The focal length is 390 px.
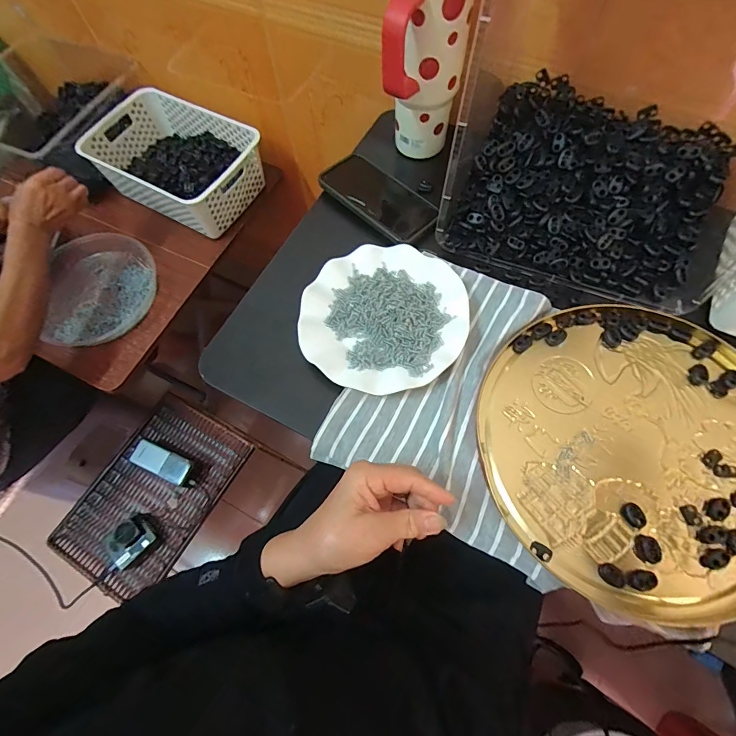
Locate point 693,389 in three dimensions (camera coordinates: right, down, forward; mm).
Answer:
(334, 22, 404)

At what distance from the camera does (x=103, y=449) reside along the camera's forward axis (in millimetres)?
1209

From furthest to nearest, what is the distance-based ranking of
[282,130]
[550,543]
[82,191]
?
[282,130]
[82,191]
[550,543]

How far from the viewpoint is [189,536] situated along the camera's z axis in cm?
78.8

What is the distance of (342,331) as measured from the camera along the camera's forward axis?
0.447 meters

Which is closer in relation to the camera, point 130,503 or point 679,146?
point 679,146

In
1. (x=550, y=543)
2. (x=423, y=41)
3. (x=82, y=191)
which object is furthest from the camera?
(x=82, y=191)

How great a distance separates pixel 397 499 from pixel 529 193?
36.6 centimetres

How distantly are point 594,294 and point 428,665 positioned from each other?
45.4cm

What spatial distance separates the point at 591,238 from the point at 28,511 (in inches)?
48.08

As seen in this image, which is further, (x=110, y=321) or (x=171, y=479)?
(x=171, y=479)

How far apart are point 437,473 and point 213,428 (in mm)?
626

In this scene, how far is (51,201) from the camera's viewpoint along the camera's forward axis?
62.4cm

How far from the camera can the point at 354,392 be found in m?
0.419

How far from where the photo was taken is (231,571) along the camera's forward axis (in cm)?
34.2

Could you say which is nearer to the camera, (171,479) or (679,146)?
(679,146)

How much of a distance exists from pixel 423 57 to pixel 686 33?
253 millimetres

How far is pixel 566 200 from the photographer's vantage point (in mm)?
445

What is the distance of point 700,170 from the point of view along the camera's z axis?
1.370 ft

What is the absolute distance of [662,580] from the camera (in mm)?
342

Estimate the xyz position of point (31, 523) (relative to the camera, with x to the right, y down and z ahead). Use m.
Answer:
(-0.781, 0.361, 0.913)

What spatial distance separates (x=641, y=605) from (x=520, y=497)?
12.5cm

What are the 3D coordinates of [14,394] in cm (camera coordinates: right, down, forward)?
(-62.2, 4.7, 69.2)
